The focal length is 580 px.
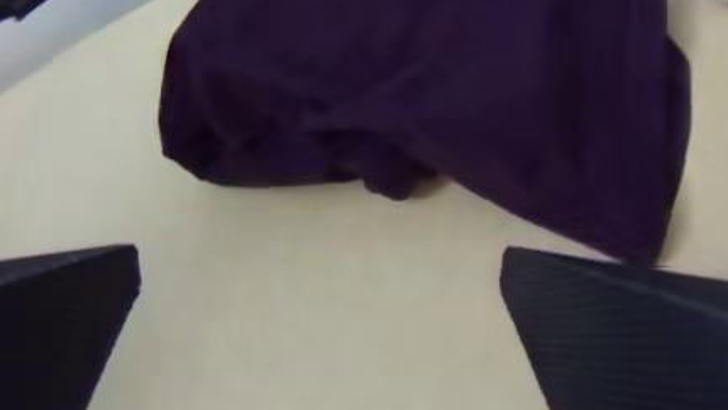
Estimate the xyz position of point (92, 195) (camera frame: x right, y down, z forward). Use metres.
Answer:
(-0.248, -0.003, 0.494)

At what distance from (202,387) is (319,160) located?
0.162 meters

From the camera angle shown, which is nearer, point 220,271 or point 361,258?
point 361,258

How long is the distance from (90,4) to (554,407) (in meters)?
0.860

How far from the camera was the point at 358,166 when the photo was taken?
312 millimetres

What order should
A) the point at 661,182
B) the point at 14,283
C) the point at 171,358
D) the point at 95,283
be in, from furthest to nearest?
the point at 171,358, the point at 661,182, the point at 95,283, the point at 14,283

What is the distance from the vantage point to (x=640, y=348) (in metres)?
0.069

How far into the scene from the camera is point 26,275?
0.069 meters

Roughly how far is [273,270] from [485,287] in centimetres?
13.5

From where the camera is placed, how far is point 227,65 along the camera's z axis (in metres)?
0.315

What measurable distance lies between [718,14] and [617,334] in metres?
0.264

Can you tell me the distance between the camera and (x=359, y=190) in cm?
34.1

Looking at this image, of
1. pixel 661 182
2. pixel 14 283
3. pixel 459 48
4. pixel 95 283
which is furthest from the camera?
pixel 459 48

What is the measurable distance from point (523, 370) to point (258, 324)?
16.2cm

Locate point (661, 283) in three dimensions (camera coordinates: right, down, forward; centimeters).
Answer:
(3.8, 1.1, 6.8)

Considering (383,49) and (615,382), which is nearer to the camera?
(615,382)

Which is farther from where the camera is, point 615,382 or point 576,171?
point 576,171

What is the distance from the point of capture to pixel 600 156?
24.7 cm

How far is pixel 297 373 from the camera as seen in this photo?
12.45 inches

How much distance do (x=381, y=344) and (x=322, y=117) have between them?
124 mm

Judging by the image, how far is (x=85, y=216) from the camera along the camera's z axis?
0.488m

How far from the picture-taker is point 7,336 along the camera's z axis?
64 millimetres

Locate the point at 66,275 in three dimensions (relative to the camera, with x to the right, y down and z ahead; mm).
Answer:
(-43, 12, 78)
